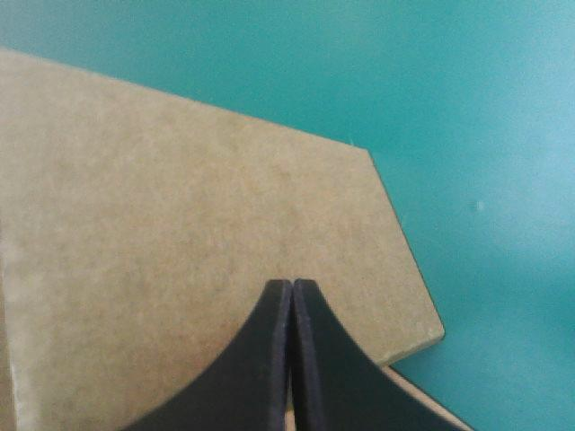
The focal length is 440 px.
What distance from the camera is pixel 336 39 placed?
25.9 cm

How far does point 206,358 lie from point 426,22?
19.3cm

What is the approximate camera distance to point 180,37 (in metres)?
0.35

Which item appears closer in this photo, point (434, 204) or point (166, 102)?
point (166, 102)

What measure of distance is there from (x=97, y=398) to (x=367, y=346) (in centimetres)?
9.6

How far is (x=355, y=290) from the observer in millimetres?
170

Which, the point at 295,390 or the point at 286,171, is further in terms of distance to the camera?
the point at 286,171

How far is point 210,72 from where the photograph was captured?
1.076 feet

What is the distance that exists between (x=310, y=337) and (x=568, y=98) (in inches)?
6.37

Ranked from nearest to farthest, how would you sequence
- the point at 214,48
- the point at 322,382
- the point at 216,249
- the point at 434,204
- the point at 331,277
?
the point at 322,382, the point at 216,249, the point at 331,277, the point at 434,204, the point at 214,48

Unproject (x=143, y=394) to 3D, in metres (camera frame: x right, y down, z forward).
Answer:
(-0.032, 0.044, 0.099)

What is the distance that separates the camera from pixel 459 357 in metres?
0.20

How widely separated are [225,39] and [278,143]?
17.2 cm

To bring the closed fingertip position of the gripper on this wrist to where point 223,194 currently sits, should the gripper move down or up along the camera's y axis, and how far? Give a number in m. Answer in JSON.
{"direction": "up", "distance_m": 0.032}

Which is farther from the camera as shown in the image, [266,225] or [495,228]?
[495,228]

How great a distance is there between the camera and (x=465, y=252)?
206 mm

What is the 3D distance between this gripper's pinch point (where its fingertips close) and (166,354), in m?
0.03

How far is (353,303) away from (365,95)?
0.413ft

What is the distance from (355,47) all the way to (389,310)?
5.81 inches

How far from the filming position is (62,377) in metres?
0.09

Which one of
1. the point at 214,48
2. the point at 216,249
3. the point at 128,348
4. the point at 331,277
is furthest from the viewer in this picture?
the point at 214,48

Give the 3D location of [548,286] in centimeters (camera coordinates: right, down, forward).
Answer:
(10.8, 3.8, 18.5)

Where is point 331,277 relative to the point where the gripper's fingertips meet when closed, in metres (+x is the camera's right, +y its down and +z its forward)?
(0.015, -0.002, 0.041)

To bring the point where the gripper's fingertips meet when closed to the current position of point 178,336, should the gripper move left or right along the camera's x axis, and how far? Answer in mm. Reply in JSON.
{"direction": "left", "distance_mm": 28}

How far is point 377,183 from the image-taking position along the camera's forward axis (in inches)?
9.04

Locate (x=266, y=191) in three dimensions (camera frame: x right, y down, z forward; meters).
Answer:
(-0.007, -0.001, 0.160)

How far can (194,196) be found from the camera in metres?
0.14
